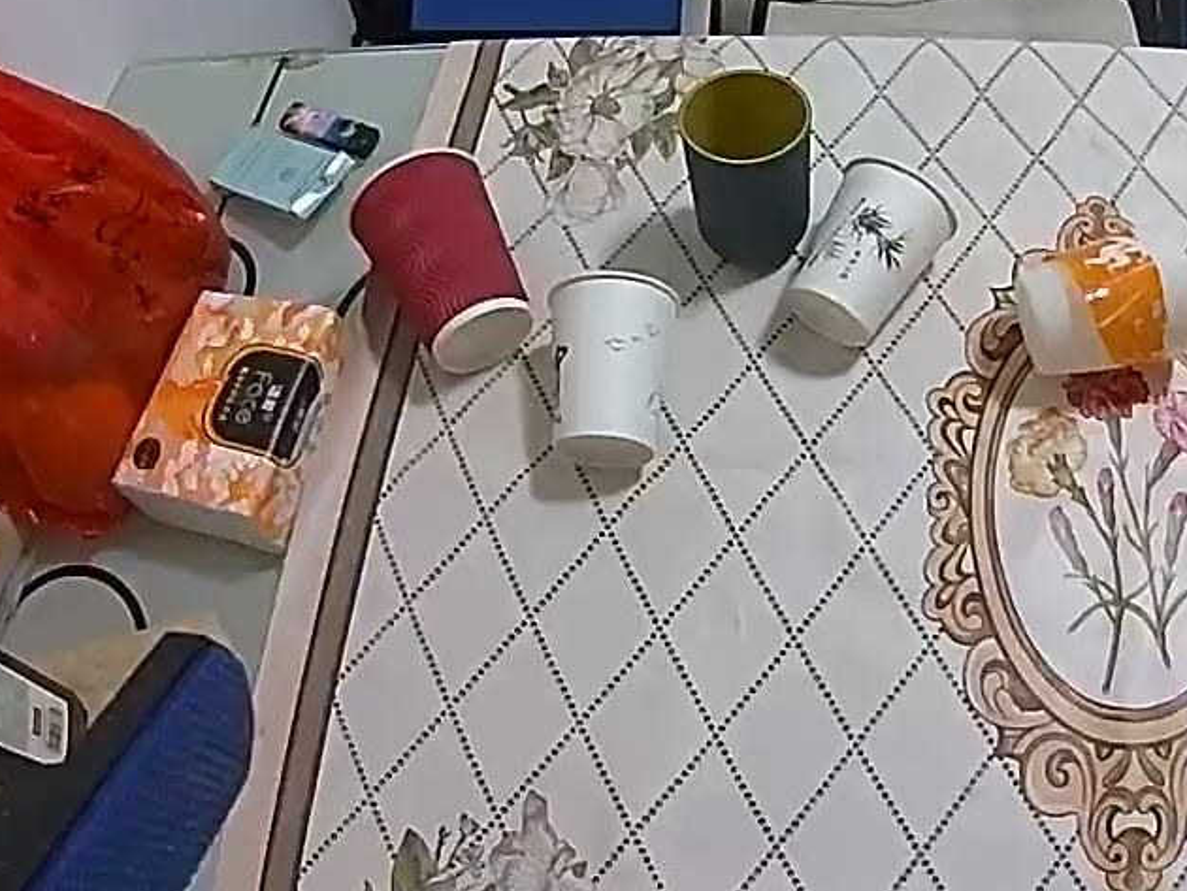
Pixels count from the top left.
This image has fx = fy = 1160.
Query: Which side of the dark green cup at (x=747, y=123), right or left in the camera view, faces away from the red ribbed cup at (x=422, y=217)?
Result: right
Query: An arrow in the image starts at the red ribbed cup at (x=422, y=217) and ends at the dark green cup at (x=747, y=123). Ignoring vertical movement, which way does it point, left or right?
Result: right
